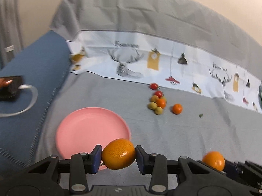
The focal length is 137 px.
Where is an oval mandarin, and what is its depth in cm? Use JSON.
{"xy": [118, 154], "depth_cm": 12.8}
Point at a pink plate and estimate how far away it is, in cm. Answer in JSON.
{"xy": [90, 128], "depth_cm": 38.6}
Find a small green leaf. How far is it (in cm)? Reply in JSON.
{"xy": [201, 115], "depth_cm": 49.2}
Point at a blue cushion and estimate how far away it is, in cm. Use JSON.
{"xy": [24, 95], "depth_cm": 26.2}
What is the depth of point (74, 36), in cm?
52.8
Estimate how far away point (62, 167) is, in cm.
9.0
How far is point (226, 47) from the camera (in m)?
0.59
